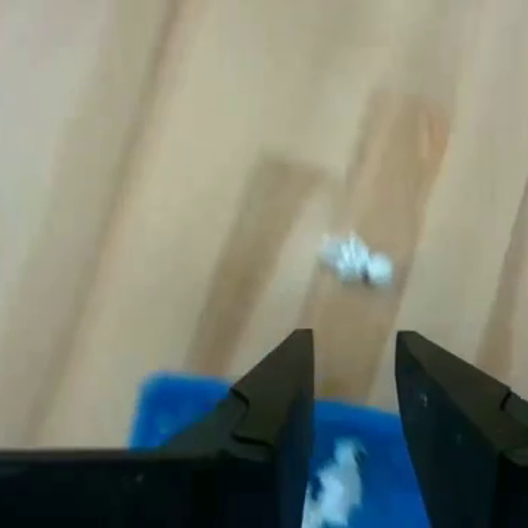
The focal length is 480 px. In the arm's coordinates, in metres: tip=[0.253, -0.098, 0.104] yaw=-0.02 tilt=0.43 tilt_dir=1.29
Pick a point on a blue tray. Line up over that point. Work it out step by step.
Blue tray: pixel (181, 398)
Spot straight below the gripper: (308, 324)
Error right in the image ~ -0.050 m
Error up in the image ~ -0.023 m
Image right, in the arm's axes = (cos(yaw), sin(yaw)) = (cos(-0.02), sin(-0.02)) = (1.000, -0.020)
Image up, in the arm's axes = (-sin(yaw), cos(yaw)) = (0.020, 1.000)
Move = error right * image right + error up * image up = -0.050 * (1.000, -0.020) + (-0.023) * (0.020, 1.000) = (-0.050, -0.022) m
Target = tip + move = (0.253, -0.098) + (-0.050, -0.022) = (0.203, -0.120) m
Length of the move = sqrt((-0.050)**2 + (-0.022)**2) = 0.055 m
Already lined up (within 0.02 m)? 0.055 >= 0.02, so no
